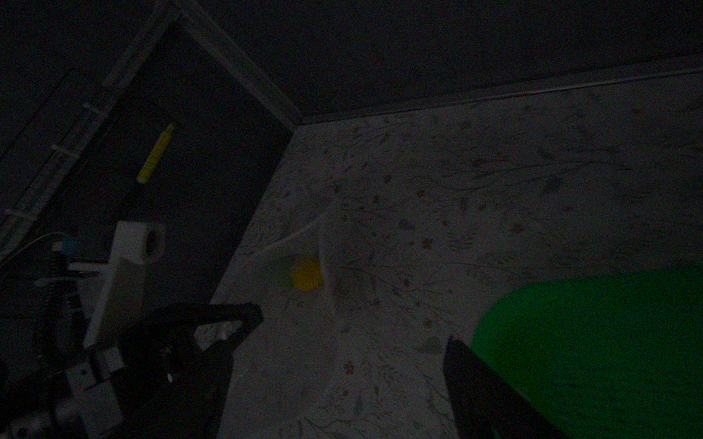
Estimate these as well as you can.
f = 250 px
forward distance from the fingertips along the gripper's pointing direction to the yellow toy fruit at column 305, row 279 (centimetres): 26.4
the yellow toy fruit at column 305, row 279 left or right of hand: left
